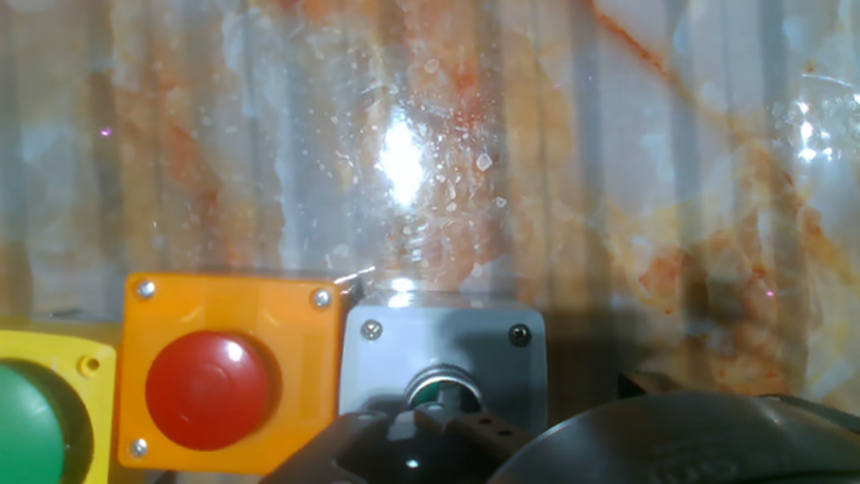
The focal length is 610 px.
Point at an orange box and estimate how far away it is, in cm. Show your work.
Position in the image: (231, 358)
Edges: (119, 368), (337, 380)
Size in pixels = √((337 - 119)² + (380 - 368)²) = 218 px
Physical size ≈ 8.0 cm
Depth = focal length · physical size / size in pixels = 610 · 8.0 / 218 = 22.4 cm
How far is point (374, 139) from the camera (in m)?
0.288
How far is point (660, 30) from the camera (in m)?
0.290
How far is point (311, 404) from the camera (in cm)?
22.2
